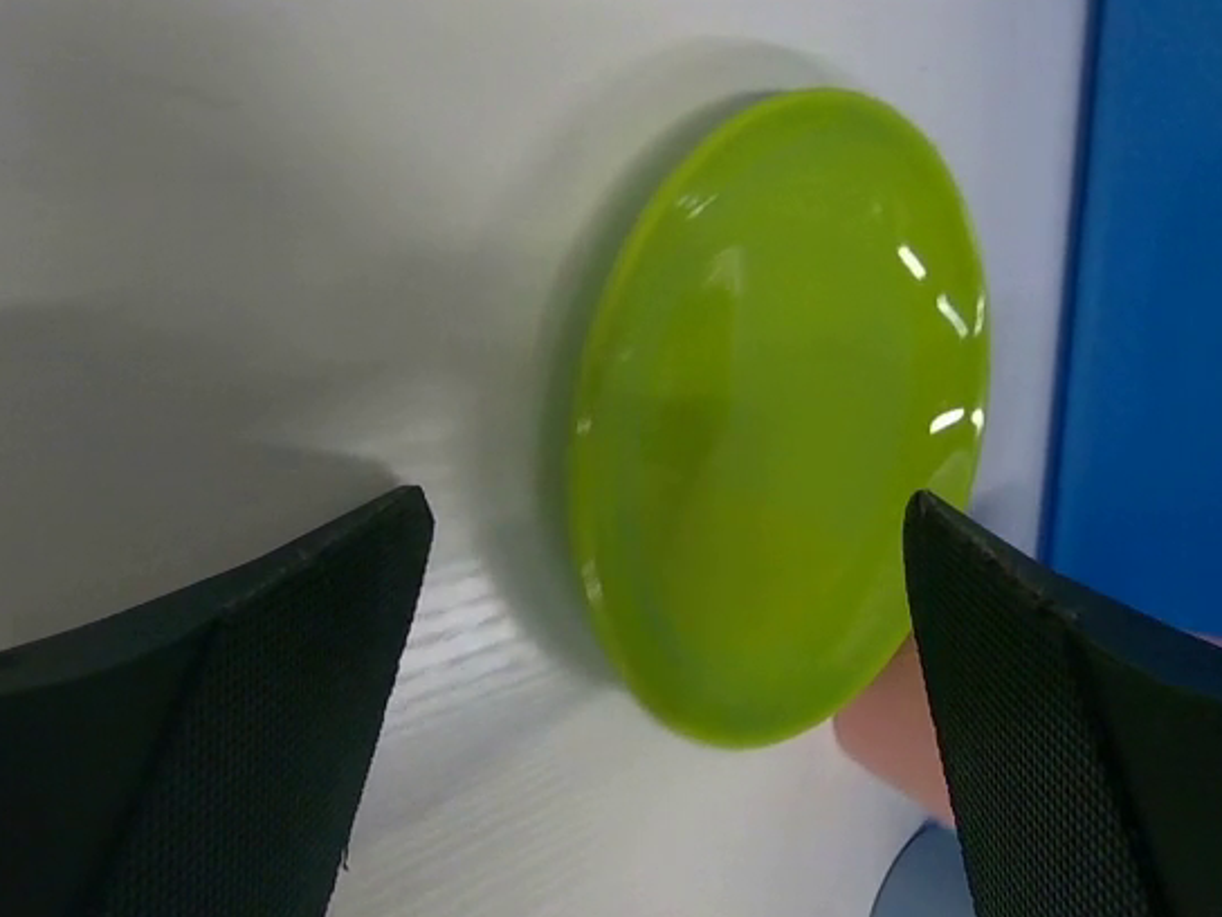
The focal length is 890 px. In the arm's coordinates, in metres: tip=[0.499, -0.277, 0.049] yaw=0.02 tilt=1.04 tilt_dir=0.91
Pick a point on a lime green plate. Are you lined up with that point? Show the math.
Lime green plate: at (787, 362)
Spot straight below the gripper: (588, 486)
Offset right in the image: about 0.062 m
Offset up in the image: about 0.018 m
Image right, in the arm's axes = (cos(yaw), sin(yaw)) = (cos(0.02), sin(0.02)) = (1.000, 0.020)
Image up, in the arm's axes = (-sin(yaw), cos(yaw)) = (-0.020, 1.000)
Move = offset right * image right + offset up * image up = 0.062 * (1.000, 0.020) + 0.018 * (-0.020, 1.000) = (0.062, 0.019) m
Goal = tip + move = (0.499, -0.277) + (0.062, 0.019) = (0.561, -0.258) m
Length of the move = sqrt(0.062^2 + 0.019^2) = 0.065 m
Lined up (within 0.02 m)? 0.065 >= 0.02, so no
